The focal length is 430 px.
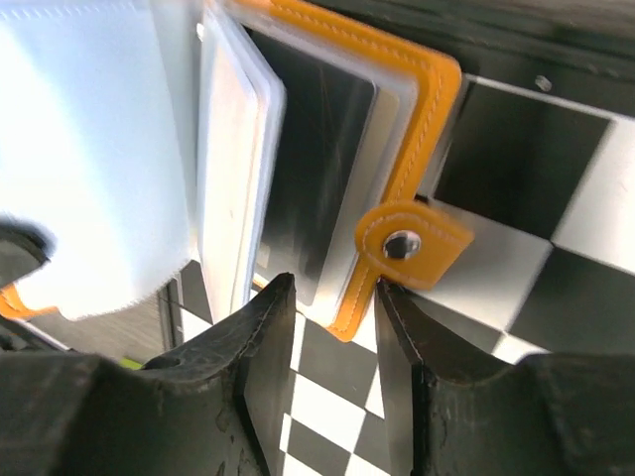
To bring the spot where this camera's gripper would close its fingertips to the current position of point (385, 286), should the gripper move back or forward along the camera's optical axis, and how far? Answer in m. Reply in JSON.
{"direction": "back", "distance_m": 0.019}

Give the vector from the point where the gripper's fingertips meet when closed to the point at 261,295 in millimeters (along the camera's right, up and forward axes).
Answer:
(-22, 1, -24)

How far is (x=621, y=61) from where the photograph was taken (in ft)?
0.29

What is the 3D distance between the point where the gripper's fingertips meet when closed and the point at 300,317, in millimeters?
38

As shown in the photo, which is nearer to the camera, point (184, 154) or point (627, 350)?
point (627, 350)

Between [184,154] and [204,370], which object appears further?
[184,154]

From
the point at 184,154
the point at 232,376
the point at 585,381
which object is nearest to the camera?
the point at 585,381

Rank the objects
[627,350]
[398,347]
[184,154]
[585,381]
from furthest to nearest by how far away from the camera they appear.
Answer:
[184,154], [627,350], [398,347], [585,381]

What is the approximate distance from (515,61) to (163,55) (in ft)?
0.32

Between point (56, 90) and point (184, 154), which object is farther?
point (184, 154)

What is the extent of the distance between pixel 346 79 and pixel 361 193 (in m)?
0.03

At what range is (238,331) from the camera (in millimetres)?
96

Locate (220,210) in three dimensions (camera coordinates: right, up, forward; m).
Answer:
(-0.031, 0.009, 0.140)

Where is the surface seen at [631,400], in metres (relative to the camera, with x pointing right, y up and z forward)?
(0.024, -0.012, 0.031)

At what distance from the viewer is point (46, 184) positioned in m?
0.12

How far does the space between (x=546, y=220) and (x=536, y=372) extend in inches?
3.50

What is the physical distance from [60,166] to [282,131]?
6.2 cm

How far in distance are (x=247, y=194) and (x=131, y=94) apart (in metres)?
0.04

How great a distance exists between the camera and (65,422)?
34mm

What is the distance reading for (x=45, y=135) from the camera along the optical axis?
0.376ft

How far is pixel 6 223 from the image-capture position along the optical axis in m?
0.13

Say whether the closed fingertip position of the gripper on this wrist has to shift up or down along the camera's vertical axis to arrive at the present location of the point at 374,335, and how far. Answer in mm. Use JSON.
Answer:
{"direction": "down", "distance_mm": 20}

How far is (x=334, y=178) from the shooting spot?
12.8cm

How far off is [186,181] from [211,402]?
10.9cm

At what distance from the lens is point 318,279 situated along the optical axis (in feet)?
0.49

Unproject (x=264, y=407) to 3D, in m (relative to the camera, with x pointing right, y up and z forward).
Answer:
(-0.012, -0.038, 0.096)

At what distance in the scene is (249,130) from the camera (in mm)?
111
